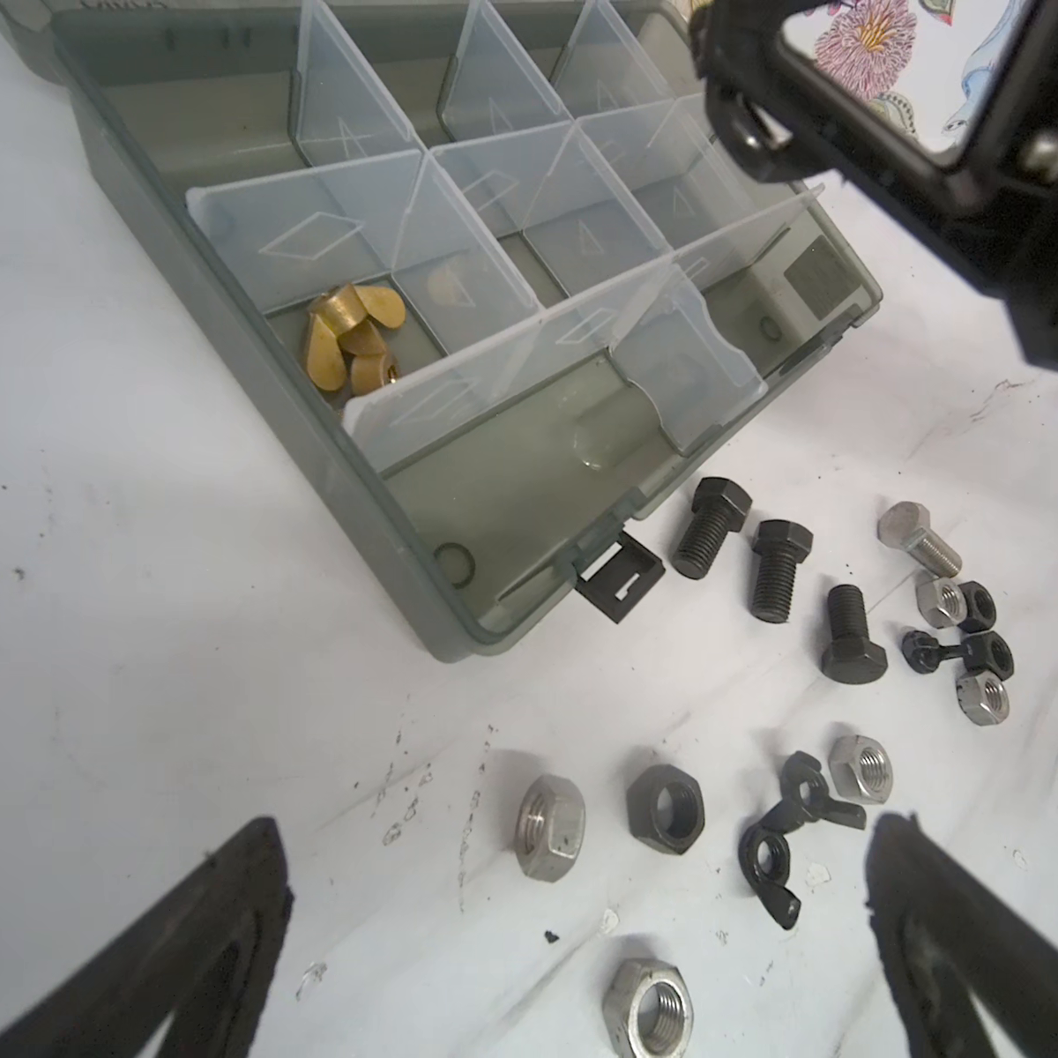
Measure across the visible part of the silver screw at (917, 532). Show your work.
Physical size: about 5.1 cm
Edges: (884, 513), (961, 559)
Size in the image = sqrt((961 - 884)^2 + (559 - 513)^2) = 90 px
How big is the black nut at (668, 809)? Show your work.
Physical size: about 2.7 cm
Edges: (631, 785), (701, 832)
Size in the image = sqrt((701 - 631)^2 + (832 - 785)^2) = 84 px
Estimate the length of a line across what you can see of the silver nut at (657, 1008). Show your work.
Physical size: about 2.8 cm
Edges: (602, 1008), (692, 1008)
Size in the image = 692 - 602 = 90 px
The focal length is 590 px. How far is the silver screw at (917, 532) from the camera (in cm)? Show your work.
Distance from the camera = focal length * physical size / size in the image = 590 * 5.1 / 90 = 33.4 cm
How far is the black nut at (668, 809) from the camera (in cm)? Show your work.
Distance from the camera = focal length * physical size / size in the image = 590 * 2.7 / 84 = 19.0 cm
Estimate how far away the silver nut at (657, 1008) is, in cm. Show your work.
Distance from the camera = focal length * physical size / size in the image = 590 * 2.8 / 90 = 18.4 cm
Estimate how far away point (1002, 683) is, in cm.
31.5
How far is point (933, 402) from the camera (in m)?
0.41
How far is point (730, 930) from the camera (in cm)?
20.9
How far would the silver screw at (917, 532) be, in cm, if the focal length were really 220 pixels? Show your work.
Distance from the camera = focal length * physical size / size in the image = 220 * 5.1 / 90 = 12.5 cm
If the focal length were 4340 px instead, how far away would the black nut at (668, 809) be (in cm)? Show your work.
Distance from the camera = focal length * physical size / size in the image = 4340 * 2.7 / 84 = 139.5 cm
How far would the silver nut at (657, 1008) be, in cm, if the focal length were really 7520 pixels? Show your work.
Distance from the camera = focal length * physical size / size in the image = 7520 * 2.8 / 90 = 234.0 cm
